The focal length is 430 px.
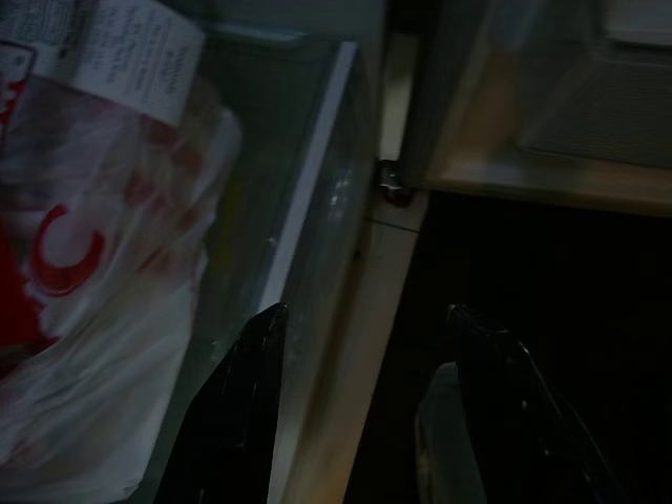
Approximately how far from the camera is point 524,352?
8.8 centimetres

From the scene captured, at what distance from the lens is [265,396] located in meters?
0.084

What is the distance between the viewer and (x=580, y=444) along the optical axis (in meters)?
0.071

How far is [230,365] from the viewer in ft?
0.264

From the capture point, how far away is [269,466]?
0.083 meters

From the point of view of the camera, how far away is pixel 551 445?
0.068 meters

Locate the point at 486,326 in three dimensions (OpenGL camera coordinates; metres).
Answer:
(0.033, -0.017, -0.096)

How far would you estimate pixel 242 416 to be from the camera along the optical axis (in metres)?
0.074

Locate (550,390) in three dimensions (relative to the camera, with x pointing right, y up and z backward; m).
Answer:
(0.040, -0.026, -0.081)

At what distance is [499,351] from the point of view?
8.4cm

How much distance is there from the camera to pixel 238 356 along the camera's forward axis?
0.081 m
